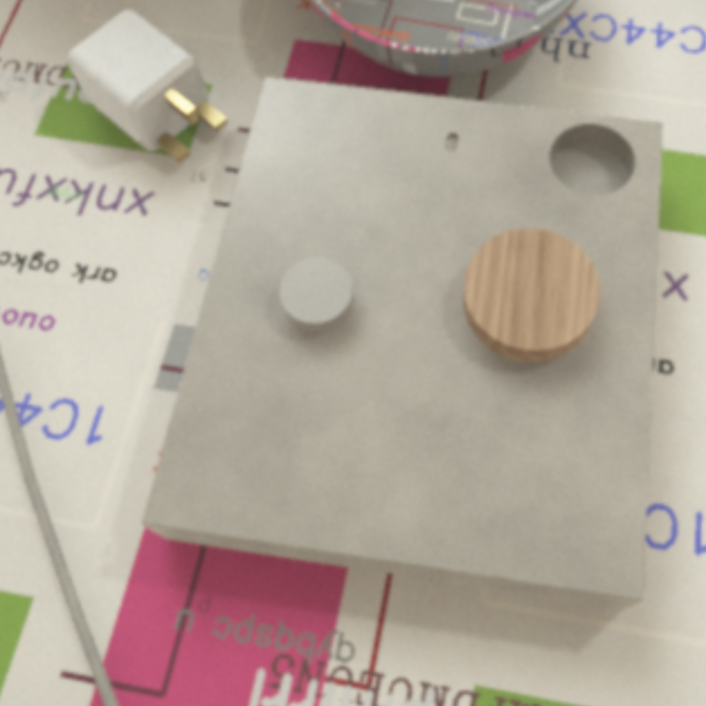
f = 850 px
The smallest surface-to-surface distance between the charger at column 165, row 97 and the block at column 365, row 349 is 1.9 centimeters.
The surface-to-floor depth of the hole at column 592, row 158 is 1.4 centimeters.
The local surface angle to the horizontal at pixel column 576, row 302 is 0 deg.
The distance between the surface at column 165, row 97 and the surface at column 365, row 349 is 14.5 centimeters.
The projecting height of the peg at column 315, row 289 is 0.9 centimeters.
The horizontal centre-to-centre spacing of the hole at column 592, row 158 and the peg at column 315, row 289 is 12.2 centimeters.
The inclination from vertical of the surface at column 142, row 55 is 90 deg.
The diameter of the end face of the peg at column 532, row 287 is 4.8 centimeters.
